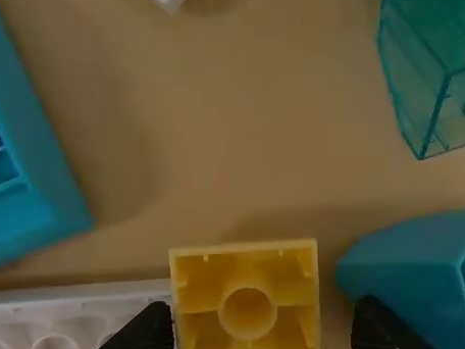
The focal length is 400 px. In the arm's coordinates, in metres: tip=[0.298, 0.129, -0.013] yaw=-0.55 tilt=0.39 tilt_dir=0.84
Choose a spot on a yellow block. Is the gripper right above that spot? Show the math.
Yellow block: pixel (248, 330)
Where the gripper would land: (264, 320)
Gap right in the picture ≈ -0.004 m
Gap up in the picture ≈ 0.005 m (measured parallel to the ground, though from here the point appears below the landing spot)
Picture right, in the arm's axes = (cos(yaw), sin(yaw)) = (cos(-0.55), sin(-0.55)) = (0.853, -0.523)
Picture up, in the arm's axes = (-sin(yaw), cos(yaw)) = (0.523, 0.853)
Move = gap right · picture right + gap up · picture up = -0.004 · (0.853, -0.523) + 0.005 · (0.523, 0.853) = (-0.001, 0.006) m
Goal = tip + move = (0.298, 0.129) + (-0.001, 0.006) = (0.297, 0.135) m
Distance to move = √((-0.001)² + 0.006²) = 0.006 m
Lined up (within 0.02 m)? 0.006 < 0.02, so yes
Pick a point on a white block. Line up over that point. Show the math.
White block: pixel (59, 345)
Where the gripper would land: (264, 320)
Gap right in the picture ≈ -0.052 m
Gap up in the picture ≈ -0.009 m
Picture right, in the arm's axes = (cos(yaw), sin(yaw)) = (cos(-0.55), sin(-0.55)) = (0.853, -0.523)
Picture up, in the arm's axes = (-sin(yaw), cos(yaw)) = (0.523, 0.853)
Move = gap right · picture right + gap up · picture up = -0.052 · (0.853, -0.523) + (-0.009) · (0.523, 0.853) = (-0.049, 0.020) m
Goal = tip + move = (0.298, 0.129) + (-0.049, 0.020) = (0.249, 0.149) m
Distance to move = √((-0.049)² + 0.020²) = 0.053 m
Lined up to begin with (within 0.02 m)? 0.053 ≥ 0.02, so no
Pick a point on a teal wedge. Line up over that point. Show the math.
Teal wedge: pixel (418, 263)
Where the gripper would land: (264, 320)
Gap right in the picture ≈ 0.030 m
Gap up in the picture ≈ 0.017 m
Picture right, in the arm's axes = (cos(yaw), sin(yaw)) = (cos(-0.55), sin(-0.55)) = (0.853, -0.523)
Picture up, in the arm's axes = (-sin(yaw), cos(yaw)) = (0.523, 0.853)
Move = gap right · picture right + gap up · picture up = 0.030 · (0.853, -0.523) + 0.017 · (0.523, 0.853) = (0.034, -0.001) m
Goal = tip + move = (0.298, 0.129) + (0.034, -0.001) = (0.332, 0.128) m
Distance to move = √(0.034² + (-0.001)²) = 0.034 m
Lined up to begin with (within 0.02 m)? 0.034 ≥ 0.02, so no
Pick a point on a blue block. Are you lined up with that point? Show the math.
Blue block: pixel (14, 152)
Where the gripper would land: (264, 320)
Gap right in the picture ≈ -0.052 m
Gap up in the picture ≈ 0.041 m
Picture right, in the arm's axes = (cos(yaw), sin(yaw)) = (cos(-0.55), sin(-0.55)) = (0.853, -0.523)
Picture up, in the arm's axes = (-sin(yaw), cos(yaw)) = (0.523, 0.853)
Move = gap right · picture right + gap up · picture up = -0.052 · (0.853, -0.523) + 0.041 · (0.523, 0.853) = (-0.023, 0.062) m
Goal = tip + move = (0.298, 0.129) + (-0.023, 0.062) = (0.275, 0.191) m
Distance to move = √((-0.023)² + 0.062²) = 0.066 m
Lined up (within 0.02 m)? 0.066 ≥ 0.02, so no
